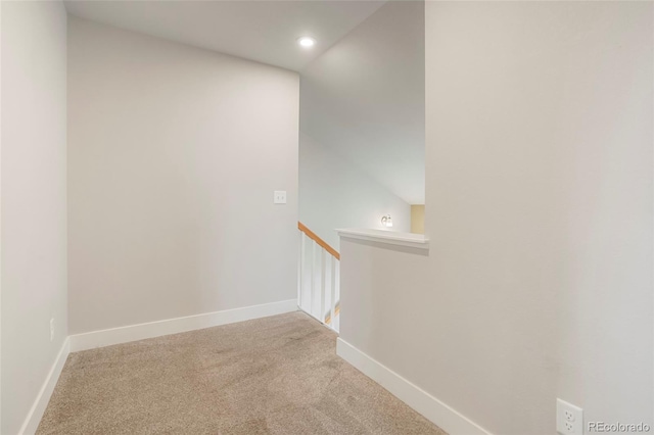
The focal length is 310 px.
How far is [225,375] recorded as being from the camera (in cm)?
183

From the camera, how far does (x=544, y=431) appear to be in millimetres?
1063

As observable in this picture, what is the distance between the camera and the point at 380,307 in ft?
5.70

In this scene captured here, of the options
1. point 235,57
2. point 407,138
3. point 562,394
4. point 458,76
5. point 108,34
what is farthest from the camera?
point 407,138

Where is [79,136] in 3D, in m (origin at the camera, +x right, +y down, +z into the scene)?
(-1.68, -0.55, 2.09)

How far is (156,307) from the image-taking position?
7.80 feet

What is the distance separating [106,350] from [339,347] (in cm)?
160

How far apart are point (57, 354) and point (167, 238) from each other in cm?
94

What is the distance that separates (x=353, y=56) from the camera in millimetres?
2570

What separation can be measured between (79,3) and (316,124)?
2.60m

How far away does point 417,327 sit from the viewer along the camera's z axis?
152 cm

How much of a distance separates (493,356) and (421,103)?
2258 mm

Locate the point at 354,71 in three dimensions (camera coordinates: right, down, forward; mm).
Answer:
(241, -1299, 2760)

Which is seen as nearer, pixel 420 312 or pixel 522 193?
pixel 522 193

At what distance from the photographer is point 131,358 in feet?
6.61

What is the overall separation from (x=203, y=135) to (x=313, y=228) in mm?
2403

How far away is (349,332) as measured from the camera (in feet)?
6.49

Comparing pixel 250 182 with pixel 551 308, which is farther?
pixel 250 182

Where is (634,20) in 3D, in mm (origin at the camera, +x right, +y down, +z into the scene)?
(851, -545, 857)

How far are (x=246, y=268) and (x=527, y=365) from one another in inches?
85.0

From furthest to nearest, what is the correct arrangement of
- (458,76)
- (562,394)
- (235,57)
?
(235,57) > (458,76) > (562,394)

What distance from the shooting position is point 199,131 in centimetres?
250

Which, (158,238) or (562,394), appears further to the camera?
(158,238)
